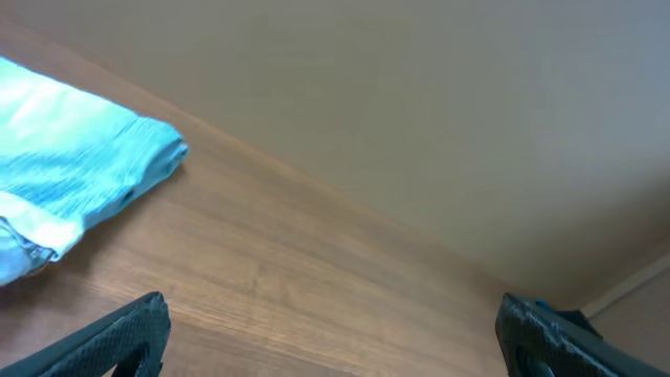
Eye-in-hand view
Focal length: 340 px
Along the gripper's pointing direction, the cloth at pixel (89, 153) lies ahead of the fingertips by 23.3 cm.
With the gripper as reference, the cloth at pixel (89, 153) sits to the left.
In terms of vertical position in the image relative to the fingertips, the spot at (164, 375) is further down.
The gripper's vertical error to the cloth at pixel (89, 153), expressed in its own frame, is 3.9 cm down.
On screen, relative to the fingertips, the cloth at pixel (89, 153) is higher.
